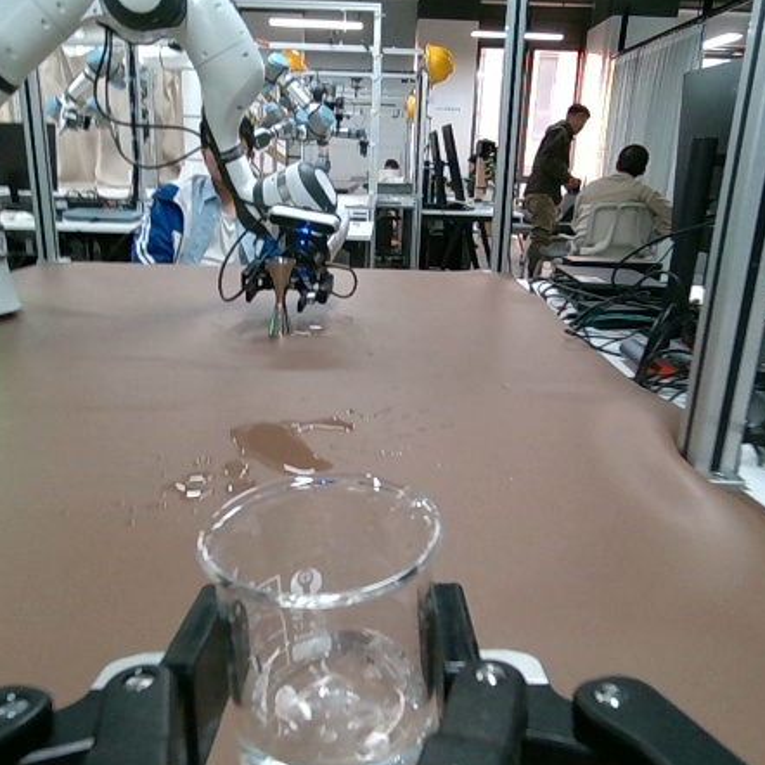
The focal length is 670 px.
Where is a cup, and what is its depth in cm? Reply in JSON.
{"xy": [317, 561], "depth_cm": 16.2}
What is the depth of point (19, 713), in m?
0.10
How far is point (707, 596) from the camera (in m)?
0.43
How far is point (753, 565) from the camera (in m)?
0.47
